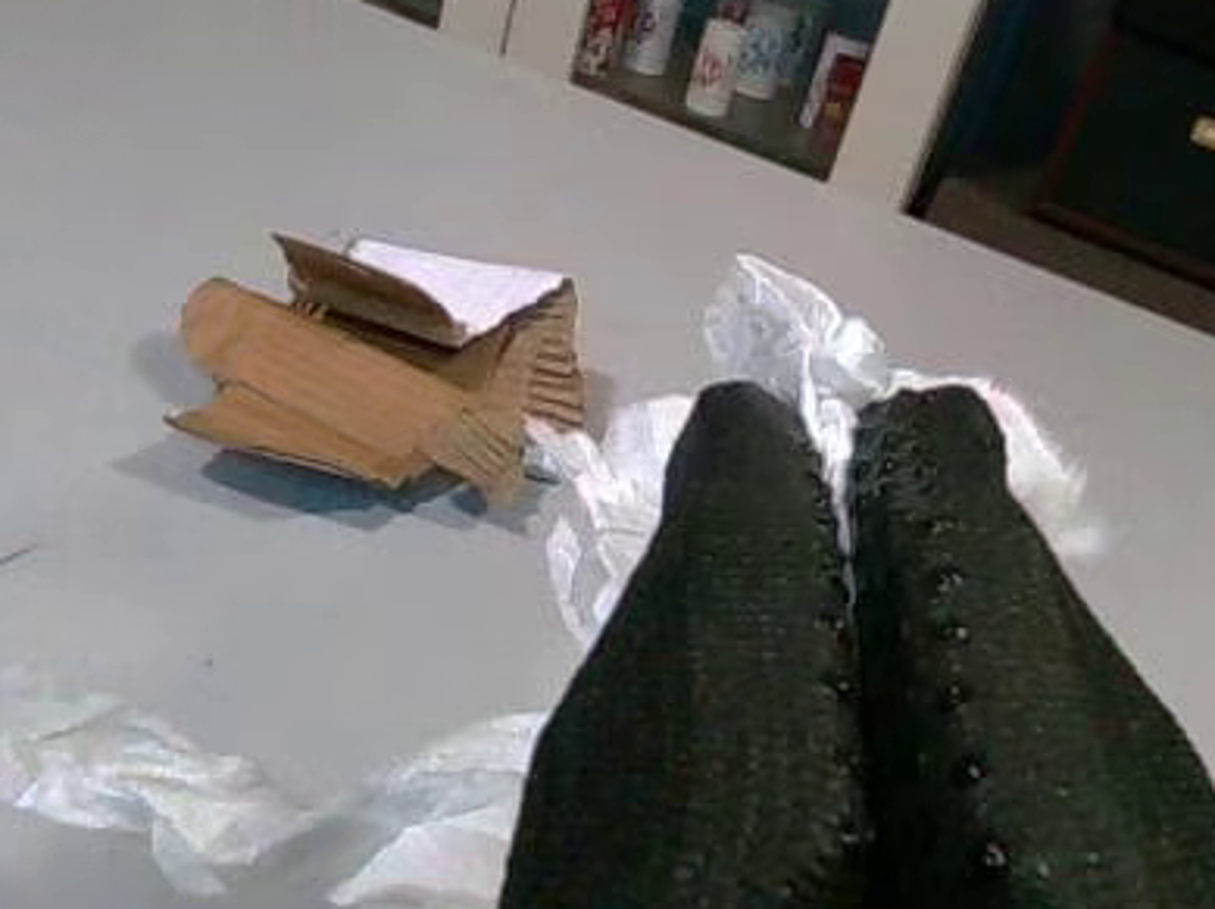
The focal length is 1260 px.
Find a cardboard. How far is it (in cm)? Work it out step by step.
Location: (357, 382)
Edge pixels: (182, 339), (581, 395)
Apparent size = √((581 - 182)² + (395 - 339)²) = 403 px
Real size ≈ 10.2 cm
Depth = focal length · real size / apparent size = 1260 · 10.2 / 403 = 31.9 cm
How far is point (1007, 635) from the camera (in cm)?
6.6
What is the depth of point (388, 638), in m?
0.26
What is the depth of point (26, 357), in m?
0.31
